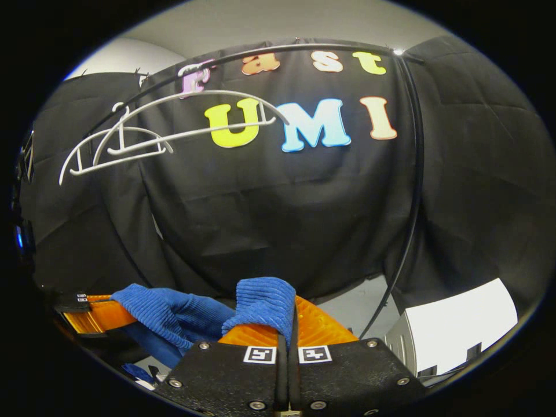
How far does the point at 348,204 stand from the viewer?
33.91 inches

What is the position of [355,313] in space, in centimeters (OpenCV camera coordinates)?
(44.5, 70.0, 85.3)

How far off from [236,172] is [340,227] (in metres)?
0.596

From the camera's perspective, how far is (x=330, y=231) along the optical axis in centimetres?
88.3

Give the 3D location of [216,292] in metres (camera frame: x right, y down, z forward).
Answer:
(-0.400, 0.604, 1.034)

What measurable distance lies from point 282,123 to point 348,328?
1.286 m

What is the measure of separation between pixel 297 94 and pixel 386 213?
2.876 feet

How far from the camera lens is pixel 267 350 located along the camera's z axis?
6.3cm

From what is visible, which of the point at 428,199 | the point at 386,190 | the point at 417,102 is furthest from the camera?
the point at 386,190

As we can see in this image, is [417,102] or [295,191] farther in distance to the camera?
[295,191]

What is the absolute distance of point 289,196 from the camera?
34.17 inches

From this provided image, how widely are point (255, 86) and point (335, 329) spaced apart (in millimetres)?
1105

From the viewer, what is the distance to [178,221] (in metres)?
0.910

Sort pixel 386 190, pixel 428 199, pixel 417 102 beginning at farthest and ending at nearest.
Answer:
1. pixel 386 190
2. pixel 428 199
3. pixel 417 102

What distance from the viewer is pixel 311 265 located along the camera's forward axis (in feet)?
3.050

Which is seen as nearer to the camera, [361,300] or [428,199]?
[428,199]

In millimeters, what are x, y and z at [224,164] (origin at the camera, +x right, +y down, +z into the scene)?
(-269, -251, 877)

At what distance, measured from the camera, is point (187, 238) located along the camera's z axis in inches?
36.14

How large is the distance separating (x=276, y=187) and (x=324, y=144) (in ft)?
1.106

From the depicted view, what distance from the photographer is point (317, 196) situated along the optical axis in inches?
33.75

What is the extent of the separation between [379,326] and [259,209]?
1006mm

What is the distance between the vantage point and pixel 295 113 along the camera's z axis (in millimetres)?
807

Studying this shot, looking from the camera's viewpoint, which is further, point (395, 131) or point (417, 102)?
point (395, 131)
